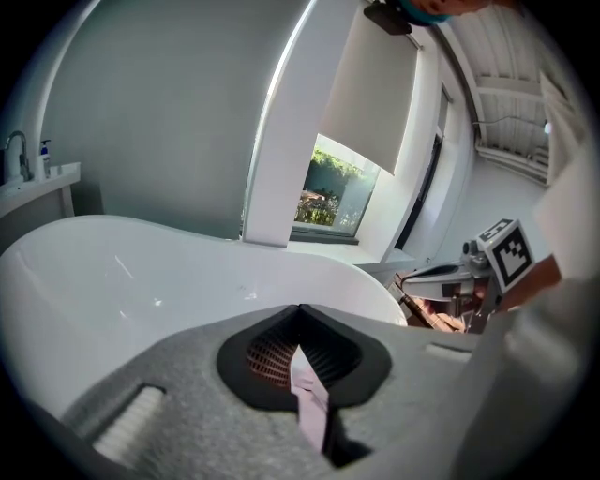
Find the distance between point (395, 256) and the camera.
1333 mm
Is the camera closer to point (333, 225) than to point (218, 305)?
No
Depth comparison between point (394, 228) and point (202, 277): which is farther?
Point (394, 228)
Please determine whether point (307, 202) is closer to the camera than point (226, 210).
No
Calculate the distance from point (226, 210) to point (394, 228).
1136 mm
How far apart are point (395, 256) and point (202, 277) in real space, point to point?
1635 mm
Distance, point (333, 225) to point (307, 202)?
347 mm
